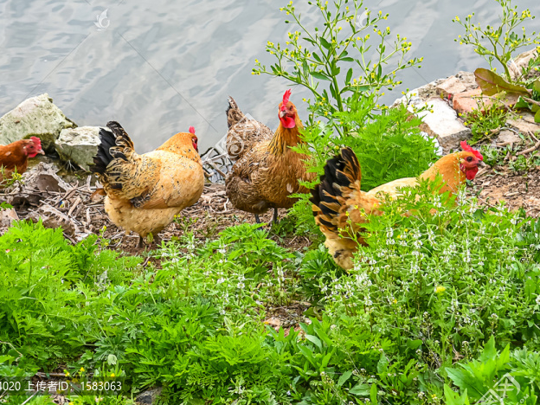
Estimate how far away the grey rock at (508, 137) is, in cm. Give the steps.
Edges: (496, 145), (521, 139)
Physical size ≈ 22.5 cm
Apparent size = √((521 - 496)² + (145 - 139)²) = 26 px
Focal length ≈ 620 px
Depth = focal length × physical size / apparent size = 620 × 22.5 / 26 = 536.5 cm
